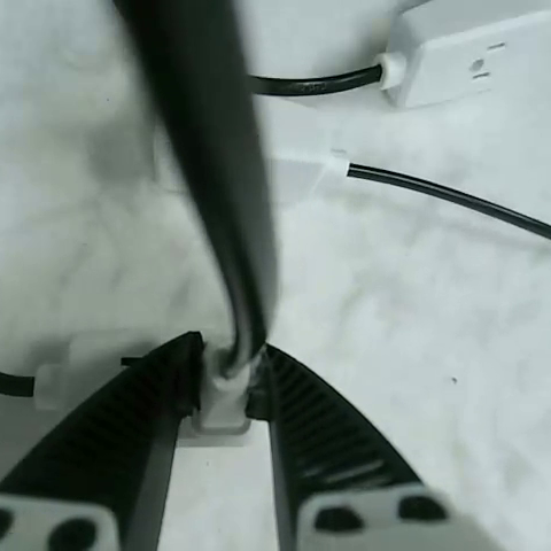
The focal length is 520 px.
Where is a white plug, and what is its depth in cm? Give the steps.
Location: (454, 48)
Edge pixels: (378, 61), (549, 30)
Apparent span = sqrt((549 - 378)^2 + (61 - 30)^2) = 174 px
Actual span: about 5.7 cm
Depth = focal length * actual span / apparent span = 520 * 5.7 / 174 = 17.0 cm
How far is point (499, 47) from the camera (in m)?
0.171
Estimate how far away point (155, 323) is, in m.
0.153
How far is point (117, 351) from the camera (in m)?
0.135
